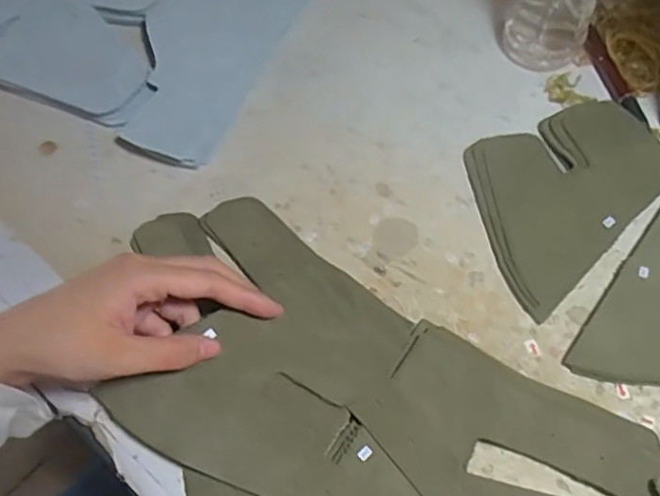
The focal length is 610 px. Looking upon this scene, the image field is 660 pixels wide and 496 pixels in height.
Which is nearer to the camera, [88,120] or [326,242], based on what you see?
[326,242]

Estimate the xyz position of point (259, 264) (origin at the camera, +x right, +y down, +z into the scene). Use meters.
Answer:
(-0.045, 0.012, 0.393)

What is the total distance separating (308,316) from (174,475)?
4.69 inches

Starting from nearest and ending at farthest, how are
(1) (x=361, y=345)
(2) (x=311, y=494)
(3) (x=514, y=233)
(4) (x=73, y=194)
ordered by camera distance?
(2) (x=311, y=494)
(1) (x=361, y=345)
(3) (x=514, y=233)
(4) (x=73, y=194)

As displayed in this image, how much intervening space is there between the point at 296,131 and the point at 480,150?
134mm

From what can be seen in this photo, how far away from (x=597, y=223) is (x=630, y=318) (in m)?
0.068

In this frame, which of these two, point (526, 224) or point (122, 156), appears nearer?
point (526, 224)

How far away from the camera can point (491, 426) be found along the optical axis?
1.102ft

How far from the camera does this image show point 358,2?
0.533 m

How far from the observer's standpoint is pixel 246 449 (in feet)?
1.081

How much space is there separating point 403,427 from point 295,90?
27.4 centimetres

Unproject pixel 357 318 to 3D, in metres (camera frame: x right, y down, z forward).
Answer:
(0.017, 0.044, 0.369)

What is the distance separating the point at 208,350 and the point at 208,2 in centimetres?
31.2

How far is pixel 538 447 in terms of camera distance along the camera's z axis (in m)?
0.332

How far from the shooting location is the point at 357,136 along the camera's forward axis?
0.459 meters

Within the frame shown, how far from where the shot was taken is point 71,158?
46.1cm

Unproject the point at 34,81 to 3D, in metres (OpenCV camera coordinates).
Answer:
(-0.225, -0.125, 0.483)

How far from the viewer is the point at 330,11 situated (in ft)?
1.729

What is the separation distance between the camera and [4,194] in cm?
45.1

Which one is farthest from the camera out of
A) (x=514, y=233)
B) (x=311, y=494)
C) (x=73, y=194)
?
(x=73, y=194)

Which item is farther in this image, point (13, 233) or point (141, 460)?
point (13, 233)

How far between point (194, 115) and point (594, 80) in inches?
11.96

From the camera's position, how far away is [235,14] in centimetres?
50.7
